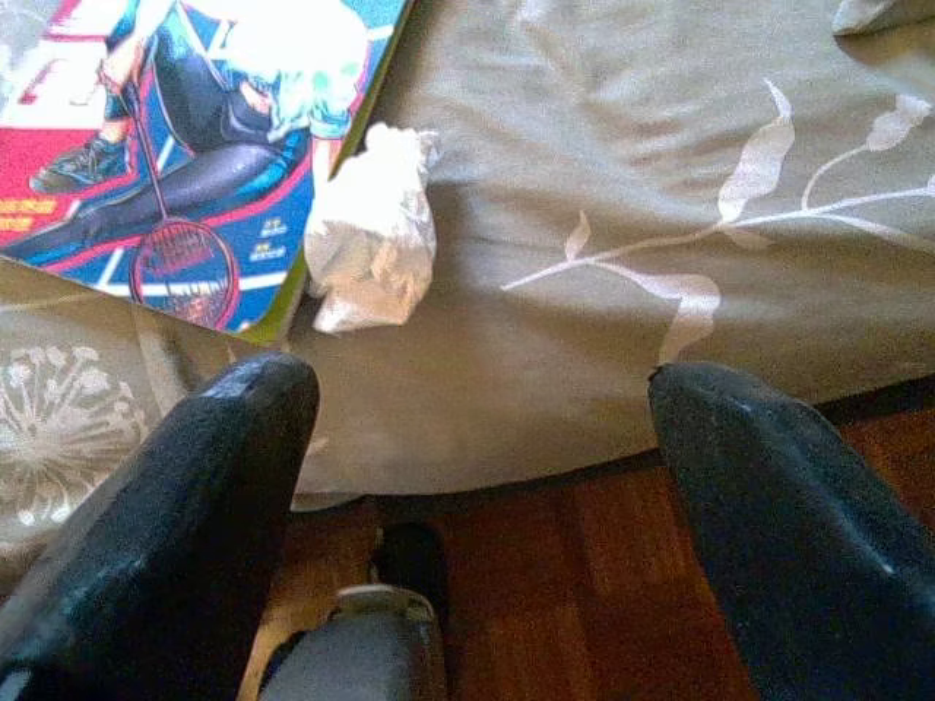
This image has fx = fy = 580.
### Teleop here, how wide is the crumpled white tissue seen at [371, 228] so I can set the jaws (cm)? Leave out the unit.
4.1

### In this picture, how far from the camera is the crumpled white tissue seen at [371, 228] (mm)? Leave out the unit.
177

